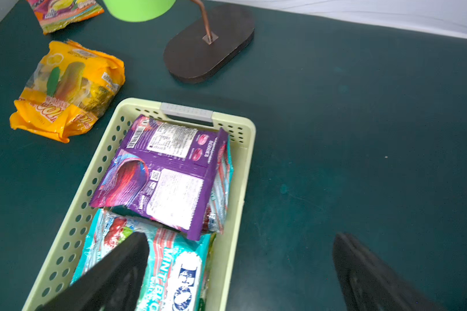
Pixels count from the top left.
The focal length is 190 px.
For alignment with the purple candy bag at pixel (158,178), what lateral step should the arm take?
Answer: From here, 10.8 centimeters to the left.
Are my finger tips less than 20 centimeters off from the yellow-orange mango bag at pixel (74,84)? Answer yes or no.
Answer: No
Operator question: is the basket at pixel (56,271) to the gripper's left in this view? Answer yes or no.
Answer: Yes
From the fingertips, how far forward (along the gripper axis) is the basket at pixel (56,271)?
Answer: About 7.4 centimeters along the axis.
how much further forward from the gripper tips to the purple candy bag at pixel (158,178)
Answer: About 14.7 centimeters along the axis.
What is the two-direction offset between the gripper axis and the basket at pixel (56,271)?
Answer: The gripper should go 21.6 centimeters to the left and 15.2 centimeters down.
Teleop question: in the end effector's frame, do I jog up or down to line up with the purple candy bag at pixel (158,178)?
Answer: Shift down.
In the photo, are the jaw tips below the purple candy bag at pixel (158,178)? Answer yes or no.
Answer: Yes.
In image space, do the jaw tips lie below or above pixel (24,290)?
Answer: The jaw tips appear above pixel (24,290) in the image.
